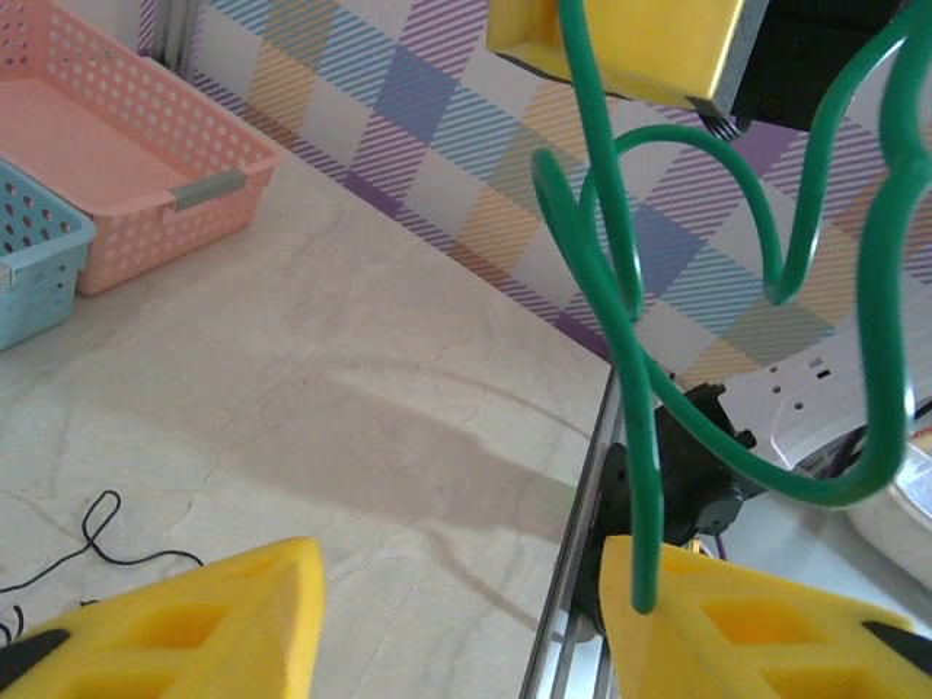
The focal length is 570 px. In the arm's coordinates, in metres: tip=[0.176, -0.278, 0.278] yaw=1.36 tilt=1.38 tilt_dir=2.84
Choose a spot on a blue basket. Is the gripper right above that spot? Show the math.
Blue basket: at (31, 270)
Where the gripper would land: below the image
Offset right in the image ~ -0.189 m
Offset up in the image ~ 0.235 m
Image right, in the arm's axes = (cos(yaw), sin(yaw)) = (cos(1.36), sin(1.36)) = (0.209, 0.978)
Image up, in the arm's axes = (-sin(yaw), cos(yaw)) = (-0.978, 0.209)
Move = offset right * image right + offset up * image up = -0.189 * (0.209, 0.978) + 0.235 * (-0.978, 0.209) = (-0.269, -0.136) m
New position = tip + move = (0.176, -0.278) + (-0.269, -0.136) = (-0.093, -0.414) m
Distance to move = sqrt((-0.269)**2 + (-0.136)**2) = 0.301 m
Lined up (within 0.02 m)? 0.301 >= 0.02, so no
